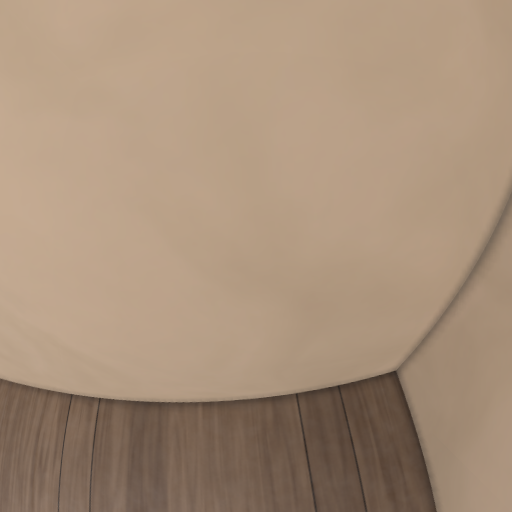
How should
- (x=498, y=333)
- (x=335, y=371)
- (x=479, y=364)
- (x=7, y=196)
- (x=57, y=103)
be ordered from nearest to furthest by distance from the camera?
(x=57, y=103)
(x=7, y=196)
(x=498, y=333)
(x=479, y=364)
(x=335, y=371)

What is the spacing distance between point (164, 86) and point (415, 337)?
2.435ft

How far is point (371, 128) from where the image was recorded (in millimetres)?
226

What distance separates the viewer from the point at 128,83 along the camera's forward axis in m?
0.176

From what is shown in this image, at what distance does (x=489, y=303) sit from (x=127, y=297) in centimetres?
66.1

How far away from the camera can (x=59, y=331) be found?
16.63 inches

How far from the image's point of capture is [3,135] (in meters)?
0.170

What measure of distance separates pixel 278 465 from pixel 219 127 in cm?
80.9

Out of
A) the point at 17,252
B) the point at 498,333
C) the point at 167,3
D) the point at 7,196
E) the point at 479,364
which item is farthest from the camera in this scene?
the point at 479,364

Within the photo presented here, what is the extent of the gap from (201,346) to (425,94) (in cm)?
52.9

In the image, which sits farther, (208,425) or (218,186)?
(208,425)

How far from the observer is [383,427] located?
617 millimetres

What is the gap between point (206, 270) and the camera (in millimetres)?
339

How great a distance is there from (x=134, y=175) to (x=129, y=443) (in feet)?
2.735

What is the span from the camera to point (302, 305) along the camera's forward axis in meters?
0.413

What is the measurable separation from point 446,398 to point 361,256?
51.5cm

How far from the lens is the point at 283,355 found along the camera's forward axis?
0.534m

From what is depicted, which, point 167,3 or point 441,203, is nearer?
point 167,3

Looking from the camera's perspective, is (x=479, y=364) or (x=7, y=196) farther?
(x=479, y=364)

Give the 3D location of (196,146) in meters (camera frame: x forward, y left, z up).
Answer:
(0.228, 0.056, 0.104)

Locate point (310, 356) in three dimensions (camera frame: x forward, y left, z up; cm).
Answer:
(55.5, -12.4, -22.9)

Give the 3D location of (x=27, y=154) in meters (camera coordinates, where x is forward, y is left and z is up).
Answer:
(0.194, 0.254, 0.113)

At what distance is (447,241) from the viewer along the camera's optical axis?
34.8 cm
